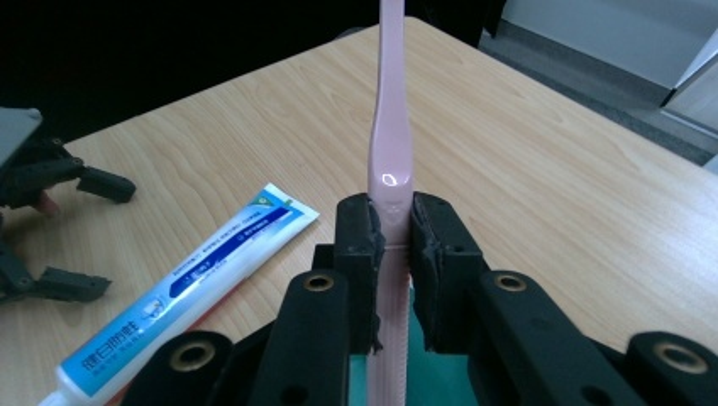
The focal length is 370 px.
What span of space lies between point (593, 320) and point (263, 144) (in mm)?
318

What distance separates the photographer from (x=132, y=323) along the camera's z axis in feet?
0.740

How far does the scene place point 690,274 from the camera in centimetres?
27.0

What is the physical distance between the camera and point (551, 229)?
0.980 ft

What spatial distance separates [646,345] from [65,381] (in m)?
0.267

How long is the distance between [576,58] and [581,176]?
1410 millimetres

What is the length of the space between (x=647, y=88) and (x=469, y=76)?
1.311 metres

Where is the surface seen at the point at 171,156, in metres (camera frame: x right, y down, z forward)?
(-0.187, -0.046, 0.368)

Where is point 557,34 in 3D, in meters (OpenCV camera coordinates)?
(0.806, -0.679, 1.475)

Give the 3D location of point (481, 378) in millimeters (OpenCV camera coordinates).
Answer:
(24, 34, 71)

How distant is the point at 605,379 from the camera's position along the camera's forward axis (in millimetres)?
48

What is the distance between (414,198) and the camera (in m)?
0.107

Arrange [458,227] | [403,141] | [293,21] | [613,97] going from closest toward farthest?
1. [458,227]
2. [403,141]
3. [293,21]
4. [613,97]

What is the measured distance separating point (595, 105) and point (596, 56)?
196 millimetres

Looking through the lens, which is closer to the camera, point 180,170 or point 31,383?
point 31,383

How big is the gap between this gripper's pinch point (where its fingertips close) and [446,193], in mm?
224

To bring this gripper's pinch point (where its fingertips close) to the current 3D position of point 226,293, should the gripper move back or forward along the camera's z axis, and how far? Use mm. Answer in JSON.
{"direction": "forward", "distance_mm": 148}

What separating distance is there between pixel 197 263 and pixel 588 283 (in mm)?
282

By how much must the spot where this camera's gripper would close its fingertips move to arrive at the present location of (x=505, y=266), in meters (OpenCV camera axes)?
(0.103, 0.042, 0.166)

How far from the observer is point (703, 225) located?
296 millimetres

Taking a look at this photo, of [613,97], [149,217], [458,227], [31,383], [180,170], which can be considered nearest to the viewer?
[458,227]

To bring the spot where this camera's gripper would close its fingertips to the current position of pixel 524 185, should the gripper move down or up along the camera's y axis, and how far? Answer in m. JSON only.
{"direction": "up", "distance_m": 0.022}

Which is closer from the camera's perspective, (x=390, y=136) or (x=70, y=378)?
(x=390, y=136)

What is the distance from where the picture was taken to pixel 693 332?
0.244 m

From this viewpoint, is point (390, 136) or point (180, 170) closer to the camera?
point (390, 136)

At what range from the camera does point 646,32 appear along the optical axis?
1272 millimetres

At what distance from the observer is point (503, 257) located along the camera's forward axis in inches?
11.14
